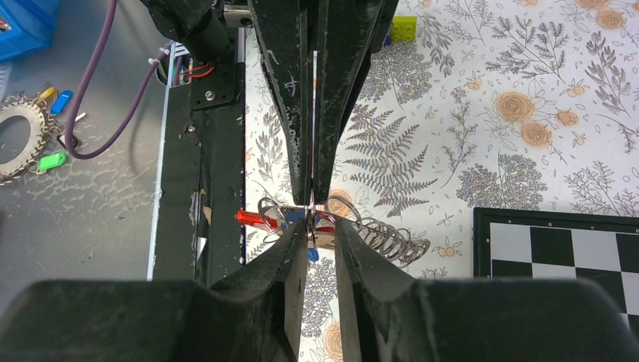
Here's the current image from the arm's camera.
[request] how far do I still have to push forward to be even with the black-and-white chessboard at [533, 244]
Answer in cm.
[reply] Roughly 7.3 centimeters.
[request] Where's the black-and-white chessboard relative to the claw, left or right?
[reply] Right.
